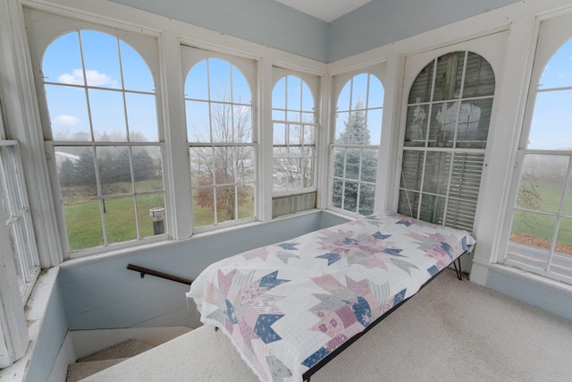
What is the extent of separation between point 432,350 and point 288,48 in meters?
2.90

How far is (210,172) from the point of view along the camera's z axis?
2463 millimetres

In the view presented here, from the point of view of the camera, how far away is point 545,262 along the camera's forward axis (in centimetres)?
181

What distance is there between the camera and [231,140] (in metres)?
2.54

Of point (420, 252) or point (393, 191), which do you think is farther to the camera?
point (393, 191)

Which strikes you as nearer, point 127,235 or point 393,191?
point 127,235

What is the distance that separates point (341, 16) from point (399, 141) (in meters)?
1.58

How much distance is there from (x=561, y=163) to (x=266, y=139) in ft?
7.74

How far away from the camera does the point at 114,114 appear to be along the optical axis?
1947 millimetres

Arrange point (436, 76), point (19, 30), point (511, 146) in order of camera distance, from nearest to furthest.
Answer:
point (19, 30) → point (511, 146) → point (436, 76)

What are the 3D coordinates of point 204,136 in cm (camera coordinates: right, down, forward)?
(-79, -52, 238)

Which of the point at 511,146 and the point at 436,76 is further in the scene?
the point at 436,76

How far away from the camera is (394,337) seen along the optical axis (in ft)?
5.16

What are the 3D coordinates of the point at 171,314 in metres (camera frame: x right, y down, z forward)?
(-1.08, 1.16, 2.32)

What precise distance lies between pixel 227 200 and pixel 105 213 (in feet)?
3.45

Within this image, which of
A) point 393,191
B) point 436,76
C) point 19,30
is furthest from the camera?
point 393,191

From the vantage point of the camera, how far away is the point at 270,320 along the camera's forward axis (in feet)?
3.55

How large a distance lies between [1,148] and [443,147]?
321cm

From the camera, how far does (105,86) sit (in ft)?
6.18

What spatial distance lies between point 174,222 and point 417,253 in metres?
2.01

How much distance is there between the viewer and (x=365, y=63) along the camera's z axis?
105 inches

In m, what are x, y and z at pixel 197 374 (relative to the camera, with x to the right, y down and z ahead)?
(-0.49, 1.03, 1.38)

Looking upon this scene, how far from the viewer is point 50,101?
1.74 meters
